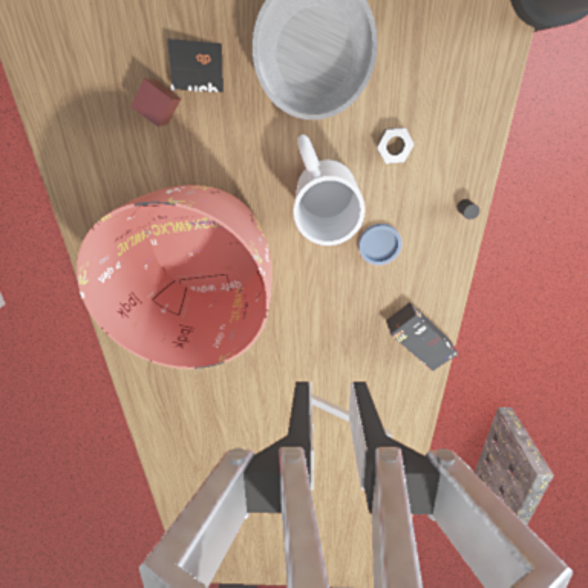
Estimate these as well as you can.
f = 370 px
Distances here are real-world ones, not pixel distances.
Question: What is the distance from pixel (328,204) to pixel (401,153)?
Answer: 0.10 meters.

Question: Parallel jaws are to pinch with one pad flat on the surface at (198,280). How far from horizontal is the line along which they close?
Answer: 89 deg.

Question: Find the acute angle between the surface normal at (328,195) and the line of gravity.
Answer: 0 deg.

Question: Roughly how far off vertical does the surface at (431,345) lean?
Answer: 89 deg.

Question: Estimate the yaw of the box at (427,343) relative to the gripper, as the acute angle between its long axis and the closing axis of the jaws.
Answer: 44 deg.

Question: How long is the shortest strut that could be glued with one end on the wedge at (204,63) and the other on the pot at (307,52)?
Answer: 0.04 meters.

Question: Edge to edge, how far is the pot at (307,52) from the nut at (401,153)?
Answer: 0.05 meters.

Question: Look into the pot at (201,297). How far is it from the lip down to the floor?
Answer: 0.13 meters.

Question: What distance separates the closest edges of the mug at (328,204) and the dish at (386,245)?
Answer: 0.03 meters.

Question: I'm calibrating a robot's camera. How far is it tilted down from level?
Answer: 60 deg.

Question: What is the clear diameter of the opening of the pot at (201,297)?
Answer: 0.18 meters.

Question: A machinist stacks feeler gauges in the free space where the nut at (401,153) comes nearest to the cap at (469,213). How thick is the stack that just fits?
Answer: 0.09 meters.

